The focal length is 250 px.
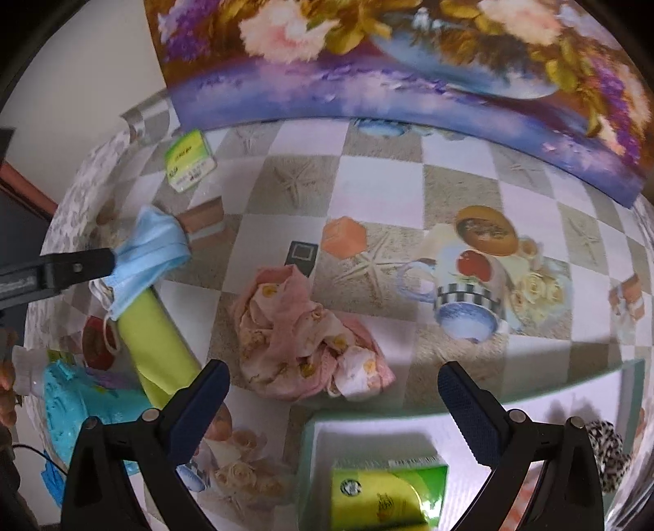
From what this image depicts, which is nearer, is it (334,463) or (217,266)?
(334,463)

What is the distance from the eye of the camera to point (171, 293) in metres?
0.173

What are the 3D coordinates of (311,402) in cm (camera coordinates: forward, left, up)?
(13.9, 1.2, -6.8)

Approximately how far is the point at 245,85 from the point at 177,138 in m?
0.134

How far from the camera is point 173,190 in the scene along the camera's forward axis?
0.206m

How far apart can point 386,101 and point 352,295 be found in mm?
172

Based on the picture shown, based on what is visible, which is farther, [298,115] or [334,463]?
[298,115]

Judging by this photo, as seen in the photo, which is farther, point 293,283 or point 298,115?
point 298,115

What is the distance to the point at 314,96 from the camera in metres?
0.180

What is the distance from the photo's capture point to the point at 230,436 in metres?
0.139

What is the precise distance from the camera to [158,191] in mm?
211

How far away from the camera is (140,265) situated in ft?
0.494

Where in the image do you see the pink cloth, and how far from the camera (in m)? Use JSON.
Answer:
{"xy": [303, 335], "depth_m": 0.120}

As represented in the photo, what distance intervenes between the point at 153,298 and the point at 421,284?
201 mm

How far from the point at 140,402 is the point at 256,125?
27.3 cm

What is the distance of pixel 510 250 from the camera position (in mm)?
144

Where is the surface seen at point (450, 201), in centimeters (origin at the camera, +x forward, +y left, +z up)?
(16.0, -8.7, 6.3)

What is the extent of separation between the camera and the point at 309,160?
186mm
